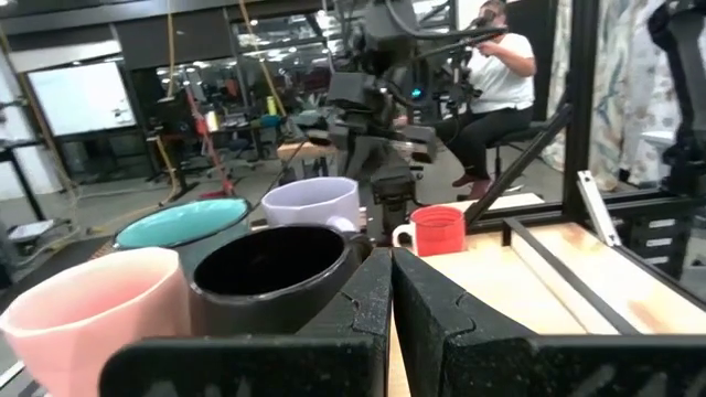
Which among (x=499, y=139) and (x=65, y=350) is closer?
(x=65, y=350)

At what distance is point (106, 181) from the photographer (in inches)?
198.46

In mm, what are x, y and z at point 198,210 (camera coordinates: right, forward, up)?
(-158, 354, -9)

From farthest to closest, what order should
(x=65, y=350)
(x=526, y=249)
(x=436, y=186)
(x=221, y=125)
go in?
(x=221, y=125) > (x=436, y=186) > (x=526, y=249) > (x=65, y=350)

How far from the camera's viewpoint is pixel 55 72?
4.51 meters

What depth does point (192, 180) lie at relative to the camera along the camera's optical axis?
14.833ft

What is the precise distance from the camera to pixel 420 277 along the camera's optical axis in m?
0.08

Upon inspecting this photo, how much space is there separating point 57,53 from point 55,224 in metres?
2.52

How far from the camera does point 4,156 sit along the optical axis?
331.5 cm

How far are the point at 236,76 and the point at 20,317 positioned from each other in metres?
4.83

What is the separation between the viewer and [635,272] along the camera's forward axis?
557 mm

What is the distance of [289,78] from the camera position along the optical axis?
4597mm

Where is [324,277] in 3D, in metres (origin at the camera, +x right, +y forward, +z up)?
(-0.015, 0.166, -0.035)

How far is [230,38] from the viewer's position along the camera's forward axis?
448.8 cm

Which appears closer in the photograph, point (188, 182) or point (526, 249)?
point (526, 249)

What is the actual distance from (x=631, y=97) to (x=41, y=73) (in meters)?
6.52

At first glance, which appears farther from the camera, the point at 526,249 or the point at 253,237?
the point at 526,249

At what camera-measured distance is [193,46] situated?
447.3cm

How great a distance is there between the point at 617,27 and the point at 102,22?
5.63 m

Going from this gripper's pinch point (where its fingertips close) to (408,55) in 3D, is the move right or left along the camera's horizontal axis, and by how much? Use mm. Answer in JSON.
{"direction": "right", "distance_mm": 54}

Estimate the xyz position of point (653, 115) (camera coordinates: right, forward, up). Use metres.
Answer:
(2.234, 2.651, 0.646)

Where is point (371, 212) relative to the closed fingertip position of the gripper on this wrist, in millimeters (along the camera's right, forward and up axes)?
(20, 635, -4)

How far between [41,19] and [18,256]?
10.446ft

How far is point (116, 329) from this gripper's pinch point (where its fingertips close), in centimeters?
15.7

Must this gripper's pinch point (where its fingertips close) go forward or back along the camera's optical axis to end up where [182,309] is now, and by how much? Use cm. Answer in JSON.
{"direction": "forward", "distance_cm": 10.3}

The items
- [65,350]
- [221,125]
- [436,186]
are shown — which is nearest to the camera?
[65,350]

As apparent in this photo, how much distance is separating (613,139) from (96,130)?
597.1cm
